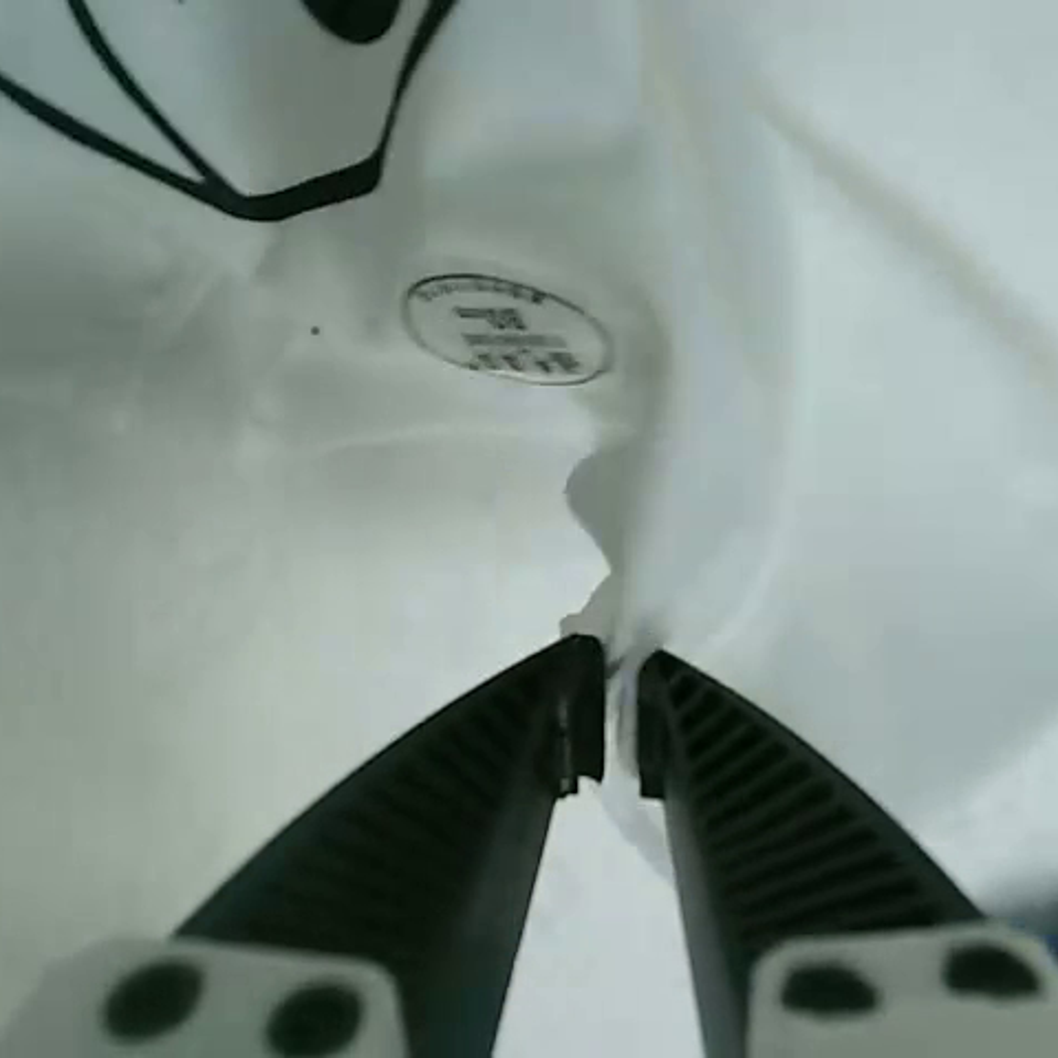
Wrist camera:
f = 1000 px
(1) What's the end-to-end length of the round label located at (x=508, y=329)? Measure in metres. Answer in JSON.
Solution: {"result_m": 0.036}
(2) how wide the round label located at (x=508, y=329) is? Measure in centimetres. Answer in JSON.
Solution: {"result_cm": 1.7}
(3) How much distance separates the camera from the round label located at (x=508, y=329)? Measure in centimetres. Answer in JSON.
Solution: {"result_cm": 17.4}
